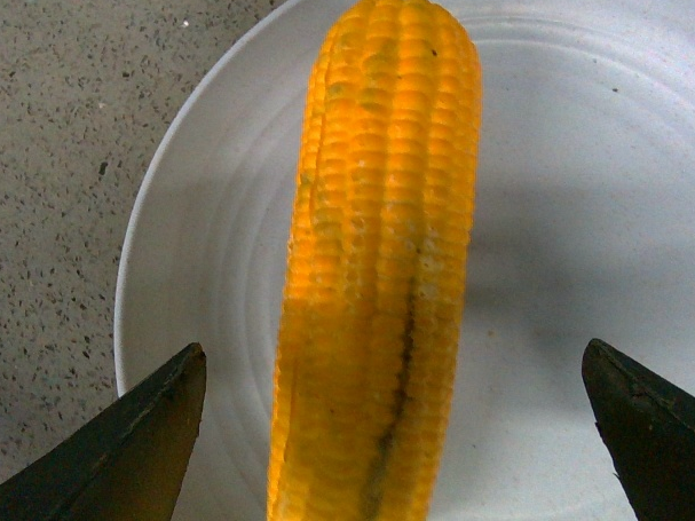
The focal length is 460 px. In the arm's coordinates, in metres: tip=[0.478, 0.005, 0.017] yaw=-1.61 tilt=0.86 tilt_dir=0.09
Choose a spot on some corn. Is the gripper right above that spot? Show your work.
Corn: at (384, 268)
Going straight down, the gripper lands at: (391, 353)
Offset right in the image ~ -0.001 m
Offset up in the image ~ 0.018 m
Image right, in the arm's axes = (cos(yaw), sin(yaw)) = (cos(-1.61), sin(-1.61)) = (-0.039, -0.999)
Image up, in the arm's axes = (-sin(yaw), cos(yaw)) = (0.999, -0.039)
Move = offset right * image right + offset up * image up = -0.001 * (-0.039, -0.999) + 0.018 * (0.999, -0.039) = (0.018, 0.000) m
New position = tip + move = (0.478, 0.005) + (0.018, 0.000) = (0.496, 0.005) m
Length of the move = sqrt(0.018**2 + 0.000**2) = 0.018 m
Lined up (within 0.02 m)? 0.018 < 0.02, so yes
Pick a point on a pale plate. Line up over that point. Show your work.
Pale plate: at (562, 202)
Going straight down, the gripper lands at: (391, 353)
Offset right in the image ~ 0.053 m
Offset up in the image ~ 0.052 m
Image right, in the arm's axes = (cos(yaw), sin(yaw)) = (cos(-1.61), sin(-1.61)) = (-0.039, -0.999)
Image up, in the arm's axes = (-sin(yaw), cos(yaw)) = (0.999, -0.039)
Move = offset right * image right + offset up * image up = 0.053 * (-0.039, -0.999) + 0.052 * (0.999, -0.039) = (0.050, -0.055) m
New position = tip + move = (0.478, 0.005) + (0.050, -0.055) = (0.528, -0.050) m
Length of the move = sqrt(0.050**2 + (-0.055)**2) = 0.074 m
Lined up already (within 0.02 m)? 0.074 >= 0.02, so no
